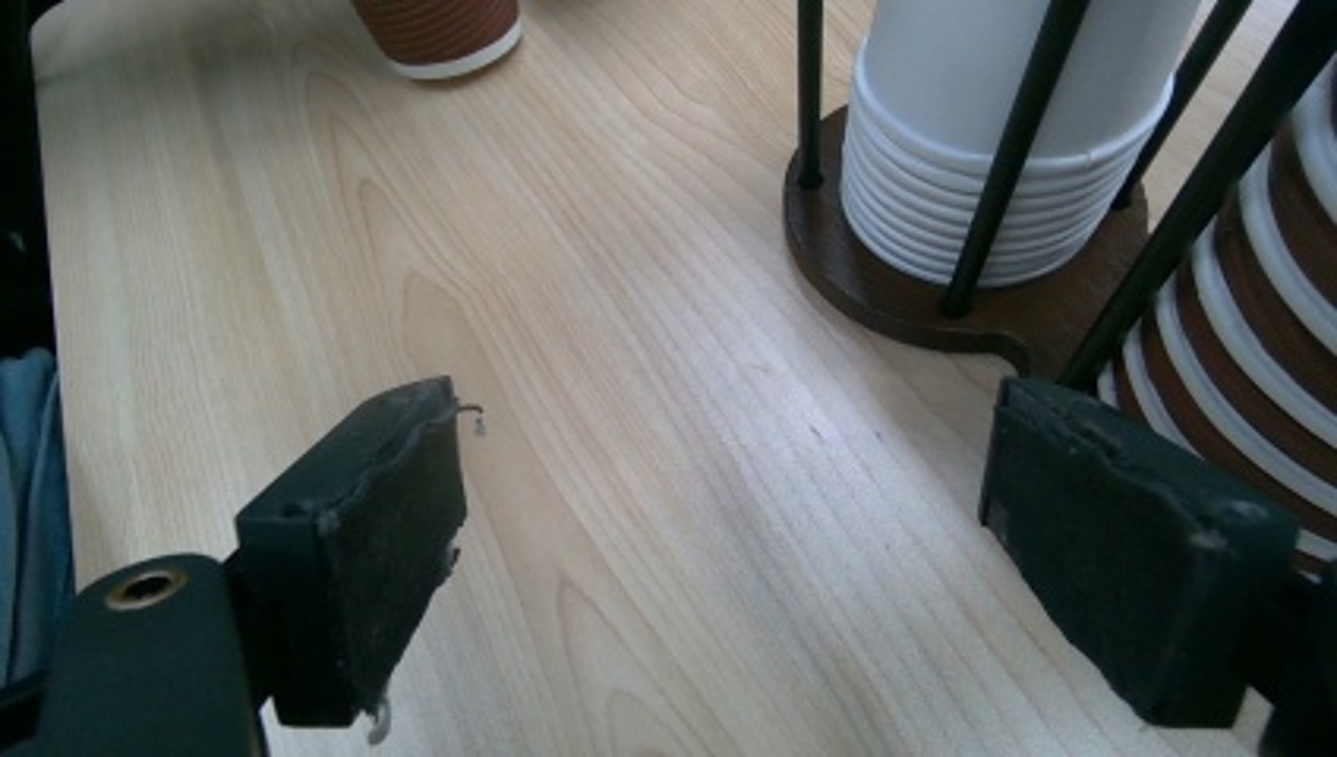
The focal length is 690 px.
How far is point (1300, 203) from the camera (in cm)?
10.1
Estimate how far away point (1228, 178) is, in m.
0.108
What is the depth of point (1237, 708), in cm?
6.6
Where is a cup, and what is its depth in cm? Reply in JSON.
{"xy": [439, 39], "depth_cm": 27.8}
